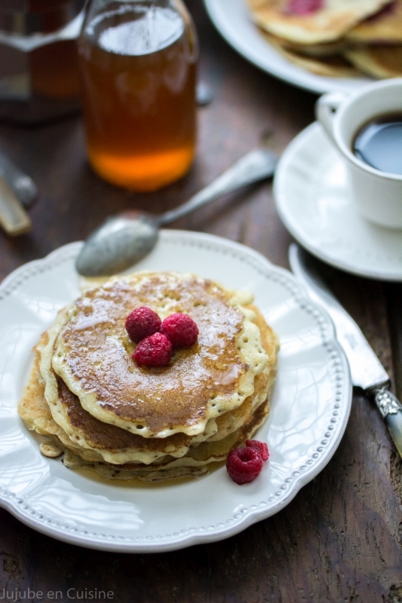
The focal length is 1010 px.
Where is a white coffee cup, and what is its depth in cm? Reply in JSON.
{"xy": [343, 135], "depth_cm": 59.4}
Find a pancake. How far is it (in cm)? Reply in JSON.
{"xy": [124, 442], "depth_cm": 47.7}
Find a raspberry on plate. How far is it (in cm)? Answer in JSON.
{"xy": [243, 464], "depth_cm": 47.1}
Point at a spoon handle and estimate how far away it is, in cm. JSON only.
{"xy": [227, 183], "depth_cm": 64.5}
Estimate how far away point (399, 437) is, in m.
0.509
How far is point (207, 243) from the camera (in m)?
0.580
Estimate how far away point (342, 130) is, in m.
0.594
